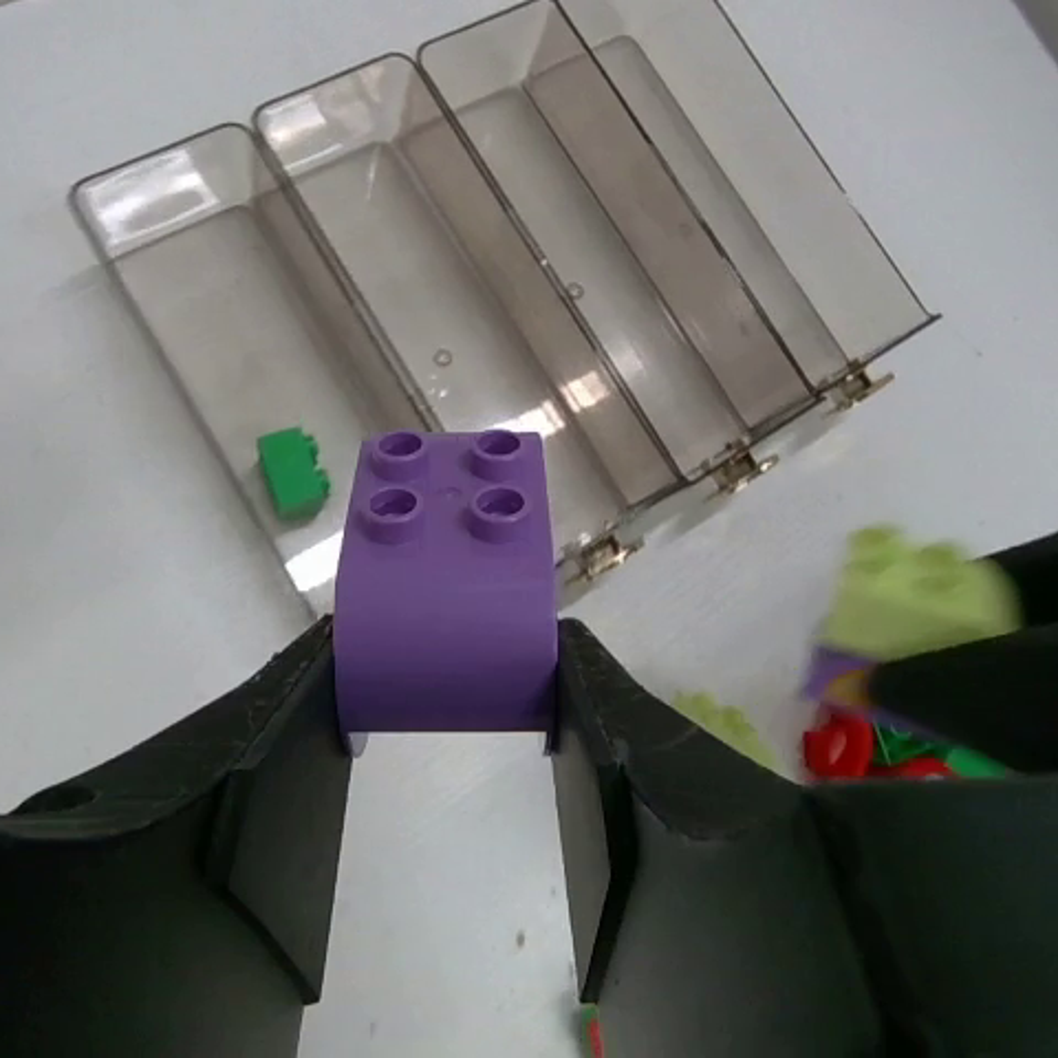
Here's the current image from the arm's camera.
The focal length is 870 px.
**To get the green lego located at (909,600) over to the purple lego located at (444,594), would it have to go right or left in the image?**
left

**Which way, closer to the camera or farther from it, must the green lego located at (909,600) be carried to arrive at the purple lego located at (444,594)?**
closer

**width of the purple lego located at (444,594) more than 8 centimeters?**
no

